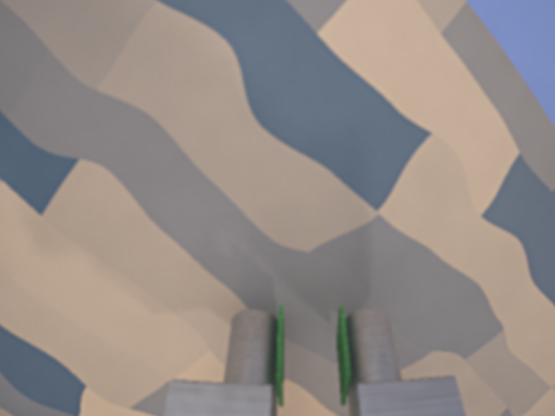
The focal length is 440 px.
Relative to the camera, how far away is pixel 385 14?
0.10 metres

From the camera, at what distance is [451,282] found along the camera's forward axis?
13.4 cm

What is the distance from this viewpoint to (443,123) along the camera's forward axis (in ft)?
0.37

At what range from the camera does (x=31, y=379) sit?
0.13 meters

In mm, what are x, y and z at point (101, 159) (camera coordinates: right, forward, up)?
(-45, 107, 12)

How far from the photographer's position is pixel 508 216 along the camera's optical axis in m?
0.13

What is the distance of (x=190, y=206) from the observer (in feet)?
0.38

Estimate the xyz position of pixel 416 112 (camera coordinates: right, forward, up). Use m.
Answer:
(0.037, 0.111, 0.025)

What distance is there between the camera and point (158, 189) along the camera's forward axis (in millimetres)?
112

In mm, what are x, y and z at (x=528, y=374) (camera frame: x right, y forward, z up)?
(107, 160, -75)

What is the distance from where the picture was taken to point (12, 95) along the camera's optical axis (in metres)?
0.10

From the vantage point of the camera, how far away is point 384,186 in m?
0.12
